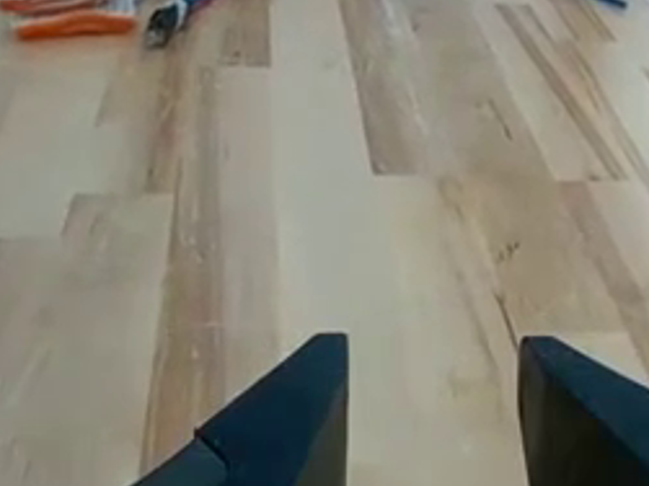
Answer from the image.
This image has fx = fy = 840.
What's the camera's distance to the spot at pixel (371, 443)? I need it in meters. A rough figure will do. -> 0.27m, roughly.
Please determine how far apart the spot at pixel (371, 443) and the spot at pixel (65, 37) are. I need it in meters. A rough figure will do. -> About 0.33m apart.
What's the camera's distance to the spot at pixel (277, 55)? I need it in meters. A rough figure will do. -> Close to 0.49m.
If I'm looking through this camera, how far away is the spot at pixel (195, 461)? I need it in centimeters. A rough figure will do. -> Approximately 7cm.
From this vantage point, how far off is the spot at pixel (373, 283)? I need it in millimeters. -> About 336mm.
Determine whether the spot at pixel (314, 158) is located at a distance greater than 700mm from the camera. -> Nope.
